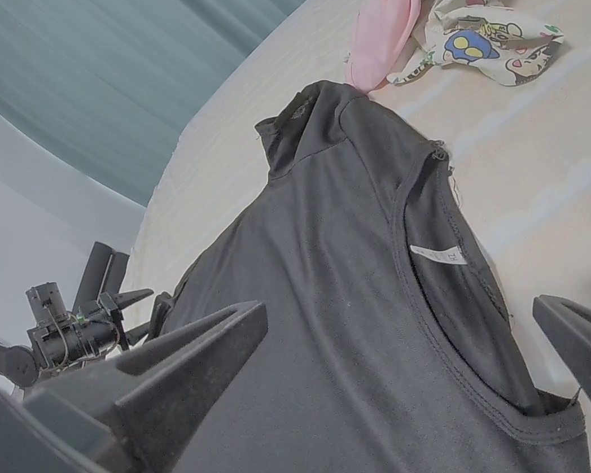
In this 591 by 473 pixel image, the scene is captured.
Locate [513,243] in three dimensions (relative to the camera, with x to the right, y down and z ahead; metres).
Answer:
(0.121, 0.010, 0.137)

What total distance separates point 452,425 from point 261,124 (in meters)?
0.36

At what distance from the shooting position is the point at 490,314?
0.13 meters

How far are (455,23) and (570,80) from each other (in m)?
0.11

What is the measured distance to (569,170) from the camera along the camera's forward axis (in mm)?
116

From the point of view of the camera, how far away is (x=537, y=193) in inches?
5.15

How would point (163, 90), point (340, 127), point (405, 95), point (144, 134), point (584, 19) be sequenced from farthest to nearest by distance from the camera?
point (144, 134)
point (163, 90)
point (340, 127)
point (405, 95)
point (584, 19)

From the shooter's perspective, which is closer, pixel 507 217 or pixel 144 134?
pixel 507 217

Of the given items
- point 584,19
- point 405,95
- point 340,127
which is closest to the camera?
point 584,19

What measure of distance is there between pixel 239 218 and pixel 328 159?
0.570 feet

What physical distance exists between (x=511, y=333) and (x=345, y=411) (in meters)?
0.12

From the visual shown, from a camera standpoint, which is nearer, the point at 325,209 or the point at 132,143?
the point at 325,209

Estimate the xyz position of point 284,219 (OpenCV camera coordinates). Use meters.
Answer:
(-0.012, -0.017, 0.328)

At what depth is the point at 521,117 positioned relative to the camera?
0.15m

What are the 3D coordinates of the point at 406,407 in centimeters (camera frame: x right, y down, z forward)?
(5.7, 10.3, 15.9)

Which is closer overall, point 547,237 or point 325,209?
point 547,237

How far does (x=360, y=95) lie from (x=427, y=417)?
28.1 centimetres

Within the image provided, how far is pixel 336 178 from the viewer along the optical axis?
28.1 centimetres

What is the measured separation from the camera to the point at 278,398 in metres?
0.25

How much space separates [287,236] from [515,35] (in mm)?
280

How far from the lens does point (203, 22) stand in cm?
131.7

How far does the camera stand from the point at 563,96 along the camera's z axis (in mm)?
123

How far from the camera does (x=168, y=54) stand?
1486 millimetres
